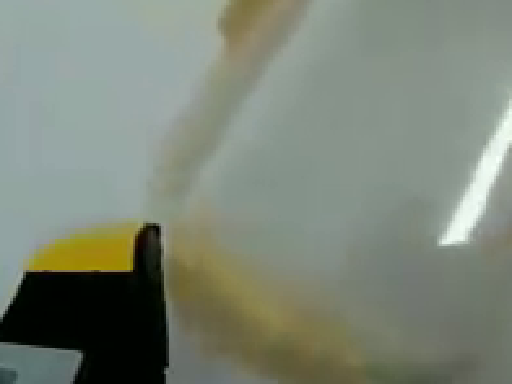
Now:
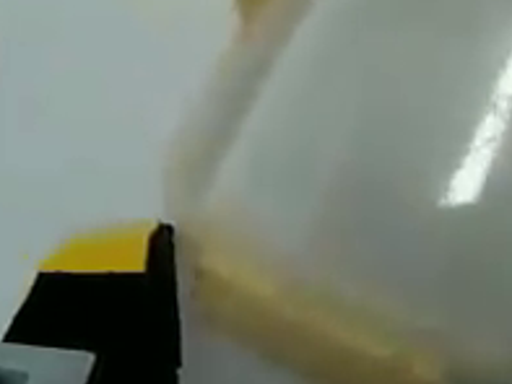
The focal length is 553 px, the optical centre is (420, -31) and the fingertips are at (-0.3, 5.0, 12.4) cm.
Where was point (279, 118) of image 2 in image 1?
[255, 134]
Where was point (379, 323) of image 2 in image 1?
[344, 328]
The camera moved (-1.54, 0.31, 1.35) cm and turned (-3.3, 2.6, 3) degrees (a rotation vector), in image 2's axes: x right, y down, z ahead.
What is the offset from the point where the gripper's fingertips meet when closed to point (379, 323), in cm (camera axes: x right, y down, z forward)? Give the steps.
Match in image 1: (344, 328)
Lens distortion: too large to triangulate
Estimated depth ≈ 11.2 cm
Right of the camera ≈ -1.0 cm
Down from the camera ≈ 8.5 cm
From the fingertips = (right, down, depth) - fingertips = (-1.0, 8.5, 11.2) - (-0.3, 5.0, 12.4) = (-0.7, 3.5, -1.2) cm
Is that point where the fingertips would close? no
